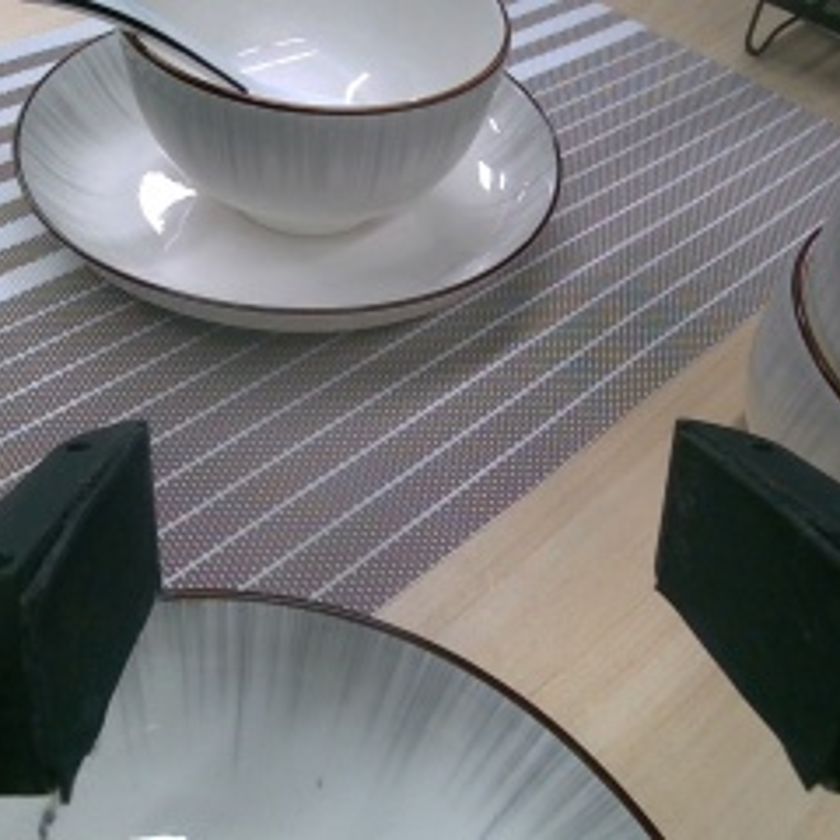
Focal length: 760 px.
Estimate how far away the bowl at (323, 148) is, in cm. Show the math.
Actual span ≈ 9.4 cm
Edge pixels: (145, 117), (481, 117)
Span in the image = 481 - 145 = 336 px
Depth = focal length × actual span / span in the image = 760 × 9.4 / 336 = 21.3 cm
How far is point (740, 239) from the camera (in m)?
0.290
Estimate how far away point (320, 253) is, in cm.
25.4
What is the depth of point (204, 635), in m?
0.145
